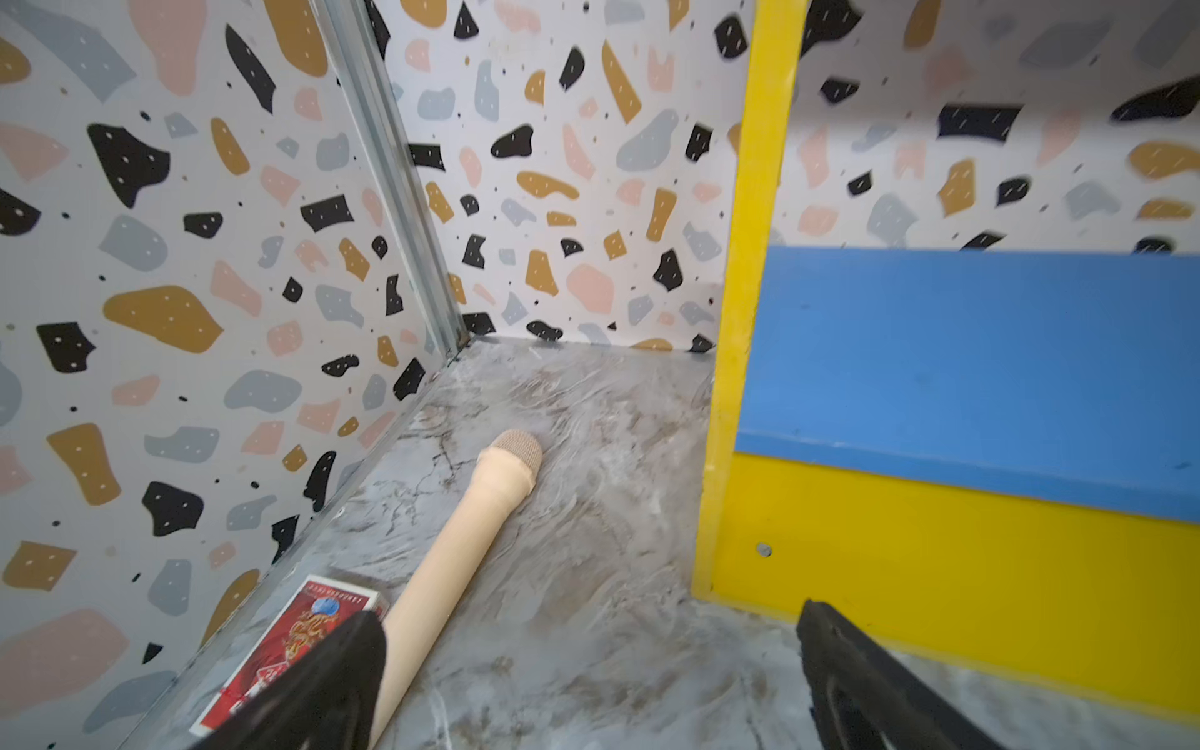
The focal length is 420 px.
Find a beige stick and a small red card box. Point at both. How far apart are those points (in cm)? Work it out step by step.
Beige stick: pixel (510, 462), depth: about 31.7 cm
Small red card box: pixel (327, 600), depth: about 27.7 cm
Gap across the image: about 13.7 cm
Depth gap = 31.7 - 27.7 = 4.0 cm
Total distance = sqrt(gap across the image^2 + depth gap^2) = sqrt(13.7^2 + 4.0^2) = 14.3 cm
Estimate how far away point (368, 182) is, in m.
0.44
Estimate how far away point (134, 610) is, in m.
0.29
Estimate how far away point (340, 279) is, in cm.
42.0
